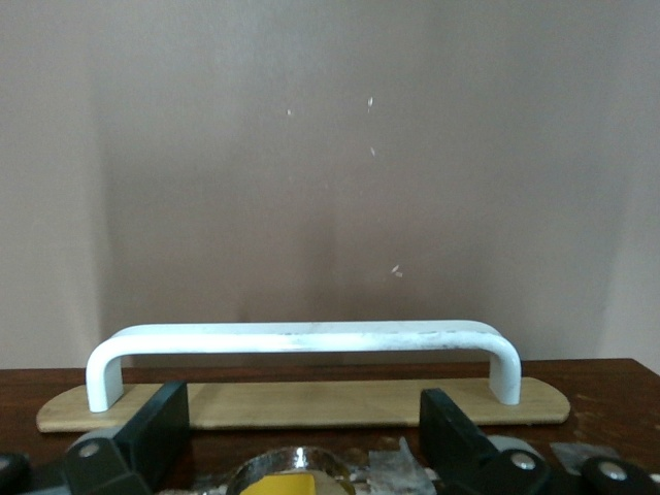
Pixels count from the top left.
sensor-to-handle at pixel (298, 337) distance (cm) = 17.0
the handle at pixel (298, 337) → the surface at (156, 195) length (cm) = 18.0
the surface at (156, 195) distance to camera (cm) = 28.8
